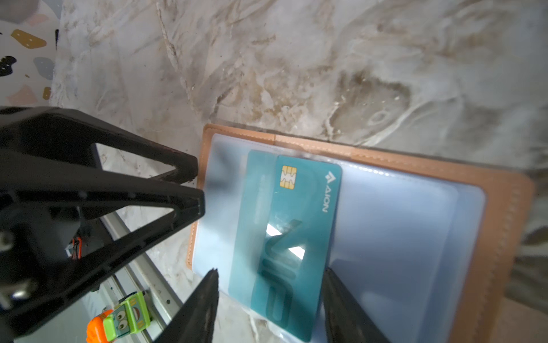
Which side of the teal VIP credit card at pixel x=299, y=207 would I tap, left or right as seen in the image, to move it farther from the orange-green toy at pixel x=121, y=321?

left

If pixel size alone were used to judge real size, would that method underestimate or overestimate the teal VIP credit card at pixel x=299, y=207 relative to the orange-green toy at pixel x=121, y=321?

overestimate

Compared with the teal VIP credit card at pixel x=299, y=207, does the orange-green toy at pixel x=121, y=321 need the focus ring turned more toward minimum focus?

no

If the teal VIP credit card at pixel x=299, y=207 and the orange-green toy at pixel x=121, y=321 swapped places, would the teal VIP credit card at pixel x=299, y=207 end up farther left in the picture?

yes

